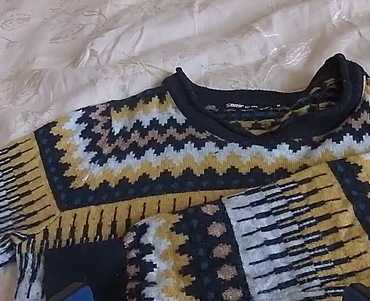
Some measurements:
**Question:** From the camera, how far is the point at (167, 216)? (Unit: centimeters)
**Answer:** 27.7 cm

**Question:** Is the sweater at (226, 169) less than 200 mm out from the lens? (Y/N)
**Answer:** N

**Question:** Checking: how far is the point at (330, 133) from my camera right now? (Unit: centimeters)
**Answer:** 31.2 cm

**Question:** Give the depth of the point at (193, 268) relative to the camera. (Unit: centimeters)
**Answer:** 24.6 cm

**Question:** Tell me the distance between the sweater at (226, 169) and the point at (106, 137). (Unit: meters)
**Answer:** 0.118 m

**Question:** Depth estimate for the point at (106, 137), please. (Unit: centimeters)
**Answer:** 35.5 cm

